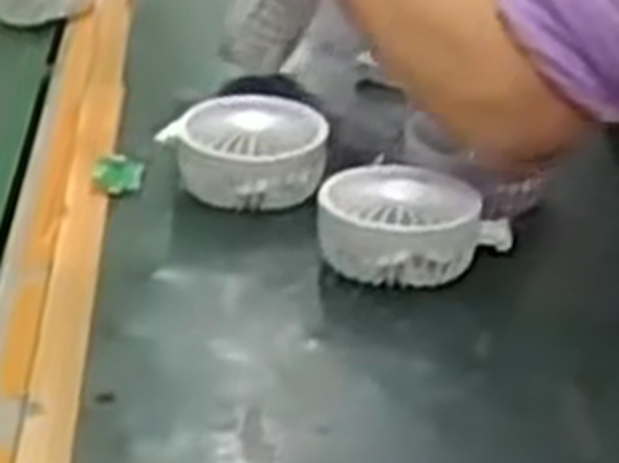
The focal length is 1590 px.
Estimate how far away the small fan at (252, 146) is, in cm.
95.1
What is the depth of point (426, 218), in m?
0.857
